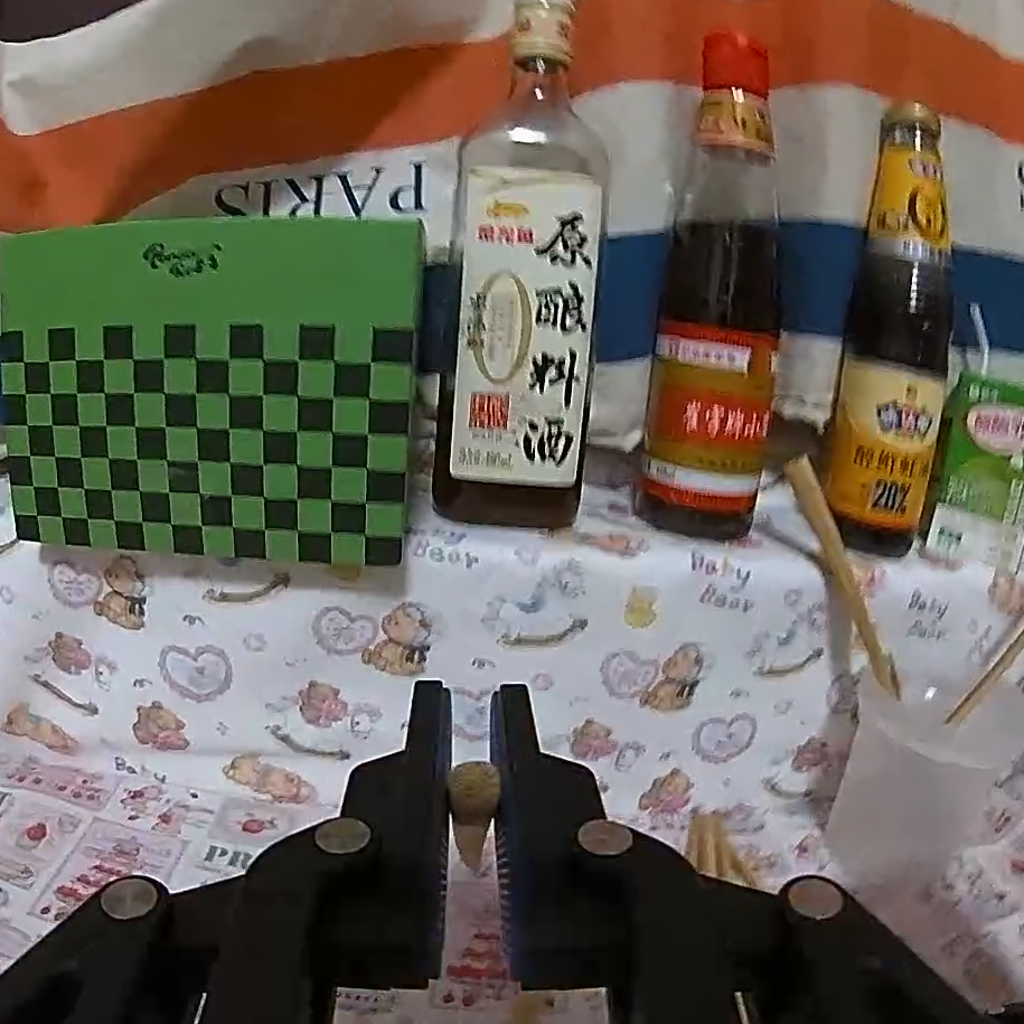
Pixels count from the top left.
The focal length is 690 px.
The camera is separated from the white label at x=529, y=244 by 0.275m.
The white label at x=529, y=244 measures 0.057m across.
